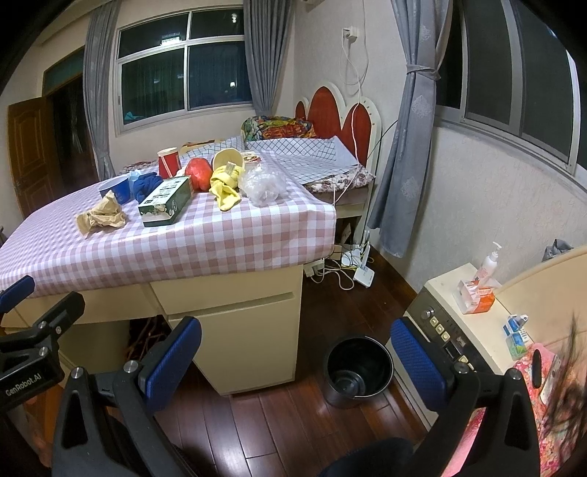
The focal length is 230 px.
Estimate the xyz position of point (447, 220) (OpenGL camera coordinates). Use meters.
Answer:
(0.688, 0.146, -0.843)

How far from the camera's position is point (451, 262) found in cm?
85.9

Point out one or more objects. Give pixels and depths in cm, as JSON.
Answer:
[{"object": "black bin", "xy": [357, 370], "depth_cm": 82.0}]

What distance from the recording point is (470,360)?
0.456 m

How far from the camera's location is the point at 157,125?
72.30 inches

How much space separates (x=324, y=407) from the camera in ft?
2.368

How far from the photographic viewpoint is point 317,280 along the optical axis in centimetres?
130.8

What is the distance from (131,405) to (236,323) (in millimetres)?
431

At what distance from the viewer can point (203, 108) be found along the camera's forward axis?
1.968m

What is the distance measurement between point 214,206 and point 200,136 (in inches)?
92.36

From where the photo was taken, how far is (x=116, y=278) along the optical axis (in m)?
0.281

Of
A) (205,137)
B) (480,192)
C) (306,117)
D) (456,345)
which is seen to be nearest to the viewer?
(456,345)

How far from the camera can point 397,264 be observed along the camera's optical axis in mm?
1245

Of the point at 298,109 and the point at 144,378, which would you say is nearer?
the point at 144,378

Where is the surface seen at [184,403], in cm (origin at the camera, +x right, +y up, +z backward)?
(-45.3, -61.5, -67.6)

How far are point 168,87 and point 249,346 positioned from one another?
2.674 metres

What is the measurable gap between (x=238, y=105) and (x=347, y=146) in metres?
1.536

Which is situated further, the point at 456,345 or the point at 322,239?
the point at 456,345
